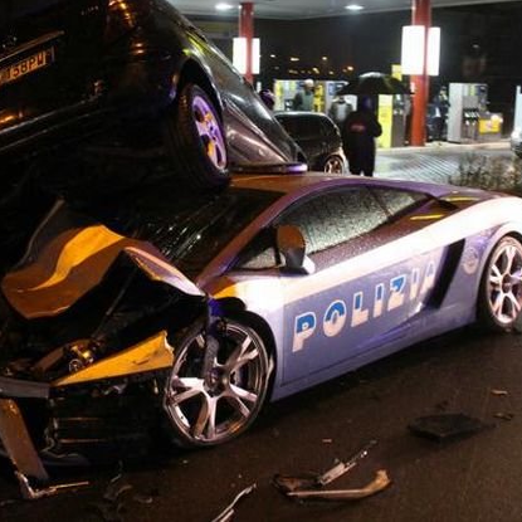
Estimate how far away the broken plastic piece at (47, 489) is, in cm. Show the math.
Edges: (14, 473), (89, 484)
Actual size ≈ 32.3 cm
Size in the image = sqrt((89 - 14)^2 + (484 - 473)^2) = 76 px
Focal length ≈ 830 px
Distance from the camera = focal length * actual size / size in the image = 830 * 32.3 / 76 = 352.7 cm
